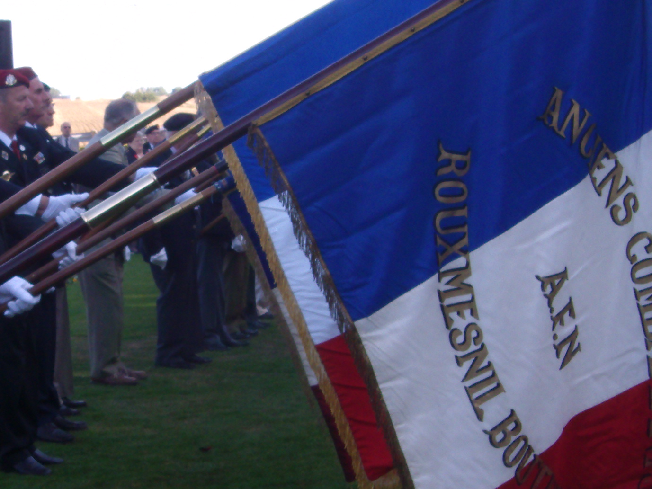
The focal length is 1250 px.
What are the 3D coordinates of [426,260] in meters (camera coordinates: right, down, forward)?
(0.24, 0.04, 3.03)

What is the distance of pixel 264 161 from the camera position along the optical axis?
294 centimetres

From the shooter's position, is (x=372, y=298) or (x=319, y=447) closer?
(x=372, y=298)

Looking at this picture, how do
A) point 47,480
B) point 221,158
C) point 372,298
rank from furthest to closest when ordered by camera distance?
1. point 47,480
2. point 221,158
3. point 372,298

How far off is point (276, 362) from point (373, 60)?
881cm

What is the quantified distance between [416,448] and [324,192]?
64cm

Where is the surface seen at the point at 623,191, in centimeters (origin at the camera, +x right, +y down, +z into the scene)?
(78, -14, 339)

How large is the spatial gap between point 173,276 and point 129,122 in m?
7.30

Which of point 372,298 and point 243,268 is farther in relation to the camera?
point 243,268

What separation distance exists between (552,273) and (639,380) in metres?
0.42

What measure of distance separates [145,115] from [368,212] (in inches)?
57.4

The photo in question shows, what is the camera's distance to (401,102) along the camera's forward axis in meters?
3.07

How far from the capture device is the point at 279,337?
44.5 ft

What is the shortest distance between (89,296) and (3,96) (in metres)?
2.76

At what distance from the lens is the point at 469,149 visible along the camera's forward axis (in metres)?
3.14

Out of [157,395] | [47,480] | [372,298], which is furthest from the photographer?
[157,395]

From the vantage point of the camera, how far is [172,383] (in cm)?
1056

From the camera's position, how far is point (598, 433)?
130 inches

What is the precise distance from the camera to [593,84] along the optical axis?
11.0 ft

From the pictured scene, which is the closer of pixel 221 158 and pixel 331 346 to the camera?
pixel 221 158

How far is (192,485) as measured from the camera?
7063mm

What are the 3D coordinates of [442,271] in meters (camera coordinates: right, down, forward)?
(0.28, 0.07, 3.05)

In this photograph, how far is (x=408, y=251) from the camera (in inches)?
119
